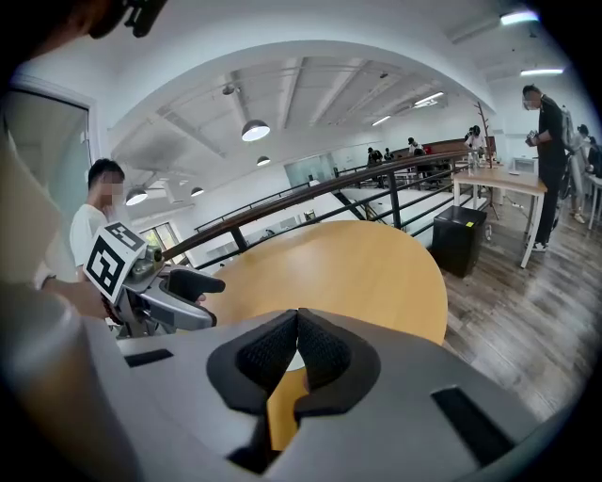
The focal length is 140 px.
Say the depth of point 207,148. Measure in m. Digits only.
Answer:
3.921
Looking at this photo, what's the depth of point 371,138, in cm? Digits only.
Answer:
626.9
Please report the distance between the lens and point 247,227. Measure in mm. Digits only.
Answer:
6085
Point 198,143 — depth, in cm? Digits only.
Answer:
335.8
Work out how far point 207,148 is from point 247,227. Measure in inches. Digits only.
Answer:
138.7
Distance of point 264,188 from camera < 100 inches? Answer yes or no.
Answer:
no
